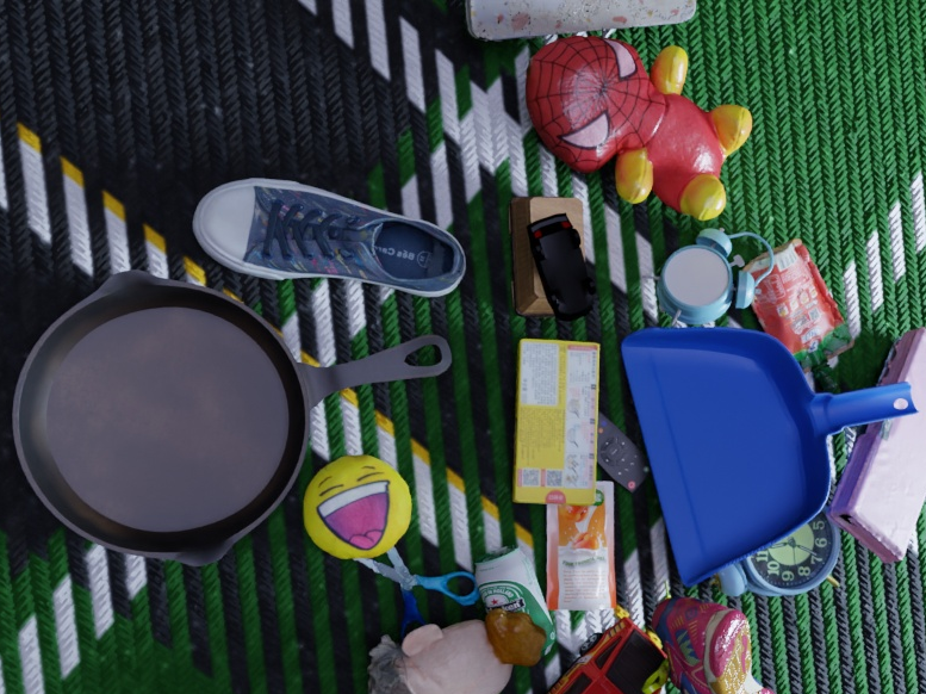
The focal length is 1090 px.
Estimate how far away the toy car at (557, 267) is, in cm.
95.6
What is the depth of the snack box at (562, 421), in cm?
101.1
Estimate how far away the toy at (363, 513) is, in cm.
96.5
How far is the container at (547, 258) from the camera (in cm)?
100.4
